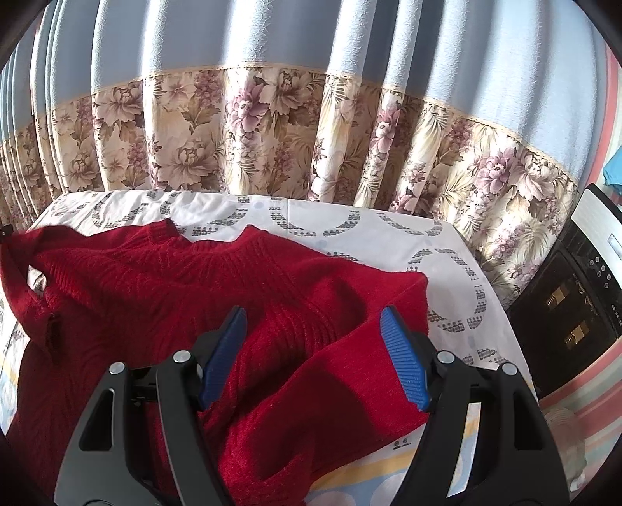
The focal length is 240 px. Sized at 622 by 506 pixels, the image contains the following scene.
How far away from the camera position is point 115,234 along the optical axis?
0.285m

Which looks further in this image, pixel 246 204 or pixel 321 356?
pixel 246 204

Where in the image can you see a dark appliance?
(575, 304)

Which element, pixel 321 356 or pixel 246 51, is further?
pixel 246 51

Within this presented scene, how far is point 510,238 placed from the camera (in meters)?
0.440

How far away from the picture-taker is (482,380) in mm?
62

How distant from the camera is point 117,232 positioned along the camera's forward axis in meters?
0.289

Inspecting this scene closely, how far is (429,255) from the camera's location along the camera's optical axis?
1.212ft

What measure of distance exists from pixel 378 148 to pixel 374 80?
0.505ft

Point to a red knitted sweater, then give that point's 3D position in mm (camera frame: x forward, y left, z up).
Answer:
(156, 280), at (215, 165, -33)

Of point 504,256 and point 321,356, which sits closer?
point 321,356

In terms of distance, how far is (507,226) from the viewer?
0.441 meters

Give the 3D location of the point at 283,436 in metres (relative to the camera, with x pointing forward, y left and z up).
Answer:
(0.132, 0.020, -0.133)

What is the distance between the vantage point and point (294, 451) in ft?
0.425

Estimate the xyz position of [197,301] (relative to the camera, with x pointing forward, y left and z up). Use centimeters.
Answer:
(21.3, 11.2, -5.1)

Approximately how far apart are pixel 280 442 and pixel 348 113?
20.16 inches

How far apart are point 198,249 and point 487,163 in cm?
56.9

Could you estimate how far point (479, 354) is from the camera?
236mm

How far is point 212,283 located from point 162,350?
0.293 feet
